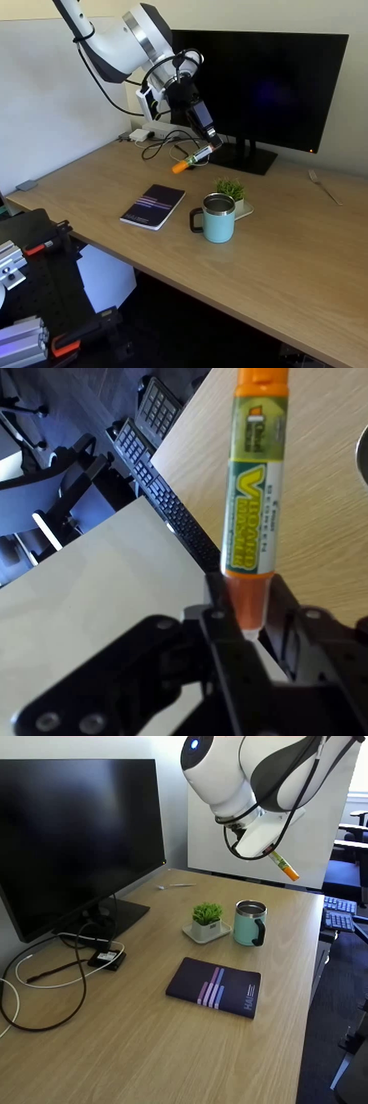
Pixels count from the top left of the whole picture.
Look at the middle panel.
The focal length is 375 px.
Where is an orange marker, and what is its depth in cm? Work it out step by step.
Location: (254, 491)
Edges: (226, 499), (278, 504)
Apparent span = √((278 - 226)² + (504 - 499)²) = 52 px
Real span ≈ 2.0 cm
Depth = focal length × real span / apparent span = 375 × 2.0 / 52 = 14.4 cm
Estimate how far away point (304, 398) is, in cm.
40.4
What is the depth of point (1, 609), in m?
0.743
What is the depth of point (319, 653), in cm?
10.3
